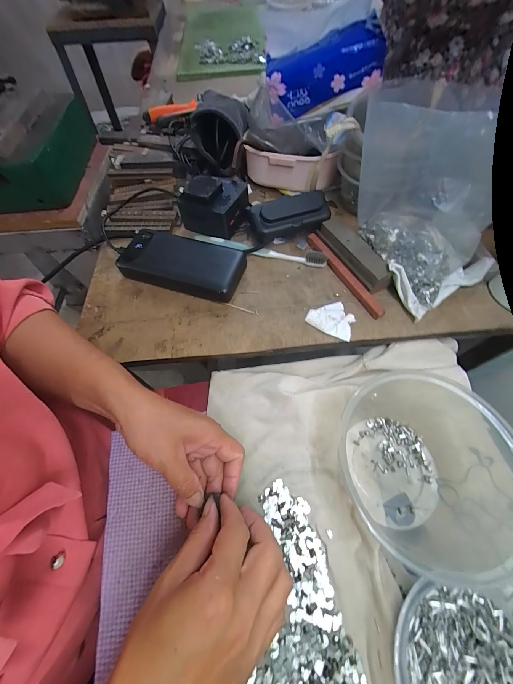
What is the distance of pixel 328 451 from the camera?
26.5 cm

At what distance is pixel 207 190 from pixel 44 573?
1.355 ft

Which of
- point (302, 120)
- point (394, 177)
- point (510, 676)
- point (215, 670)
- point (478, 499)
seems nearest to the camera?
point (215, 670)

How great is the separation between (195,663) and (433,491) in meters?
0.23

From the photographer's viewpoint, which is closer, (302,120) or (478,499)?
(478,499)

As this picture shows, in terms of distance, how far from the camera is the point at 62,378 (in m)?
0.23

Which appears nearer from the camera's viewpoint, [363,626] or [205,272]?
[363,626]

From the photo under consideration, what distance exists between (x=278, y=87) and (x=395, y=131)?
6.74 inches

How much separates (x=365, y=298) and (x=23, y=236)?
0.60m

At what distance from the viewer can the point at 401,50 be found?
319 millimetres

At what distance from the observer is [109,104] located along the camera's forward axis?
175.2 centimetres

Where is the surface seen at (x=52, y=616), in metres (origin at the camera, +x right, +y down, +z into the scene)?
(-0.160, 0.216, 0.212)

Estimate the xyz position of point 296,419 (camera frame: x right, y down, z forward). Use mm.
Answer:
(42, 80, 274)

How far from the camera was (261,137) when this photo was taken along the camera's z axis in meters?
0.37

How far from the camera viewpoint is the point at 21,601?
0.21 meters

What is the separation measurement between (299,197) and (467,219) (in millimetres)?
186

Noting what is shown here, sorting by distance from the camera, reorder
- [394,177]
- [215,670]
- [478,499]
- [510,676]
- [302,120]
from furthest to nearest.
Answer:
[302,120]
[394,177]
[478,499]
[510,676]
[215,670]

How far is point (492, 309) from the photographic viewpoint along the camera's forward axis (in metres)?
0.31

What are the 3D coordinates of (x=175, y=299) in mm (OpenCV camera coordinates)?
(-102, -54, 331)

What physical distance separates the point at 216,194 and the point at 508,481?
0.45 meters

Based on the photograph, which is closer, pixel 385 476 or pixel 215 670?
pixel 215 670

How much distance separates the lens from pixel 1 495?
17.7cm

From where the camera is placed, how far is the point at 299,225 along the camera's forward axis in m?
0.34
